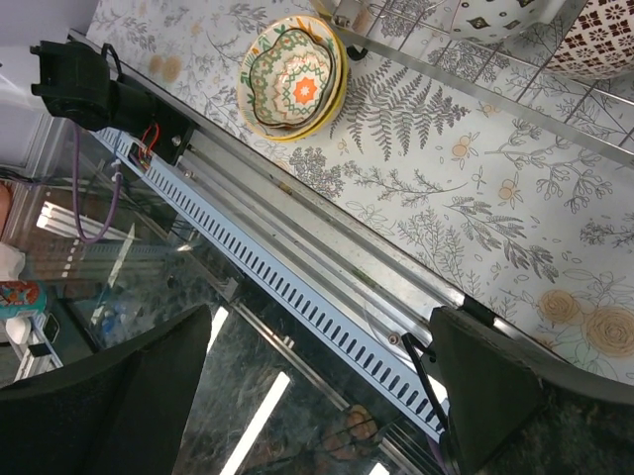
What's the z-distance of the surface at (471,85) from the camera?
Options: 13.8 inches | 9.4 inches
13.8 inches
Quick one: depth of the surface at (62,161)?
Options: 28.1 inches | 15.5 inches
28.1 inches
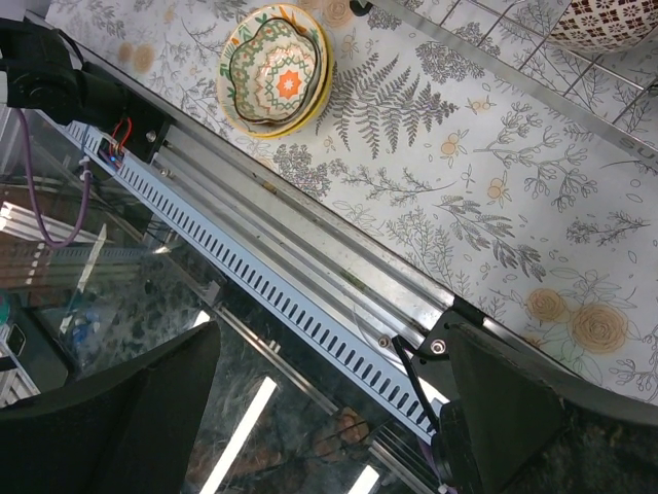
What's the z-distance of the surface at (173,59) from the camera?
Options: 20.3 inches | 9.7 inches
20.3 inches
Quick one: depth of the surface at (216,269)?
Options: 8.8 inches | 19.0 inches
19.0 inches
